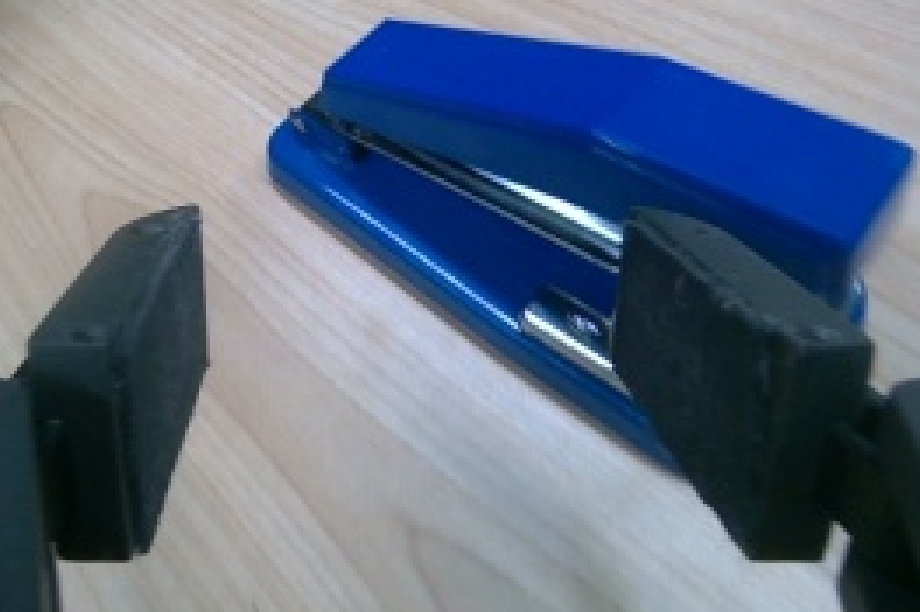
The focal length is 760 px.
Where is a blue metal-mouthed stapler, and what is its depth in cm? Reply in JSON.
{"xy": [480, 145], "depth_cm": 14.4}
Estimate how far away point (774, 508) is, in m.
0.072
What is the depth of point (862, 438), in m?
0.068
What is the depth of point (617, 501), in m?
0.139
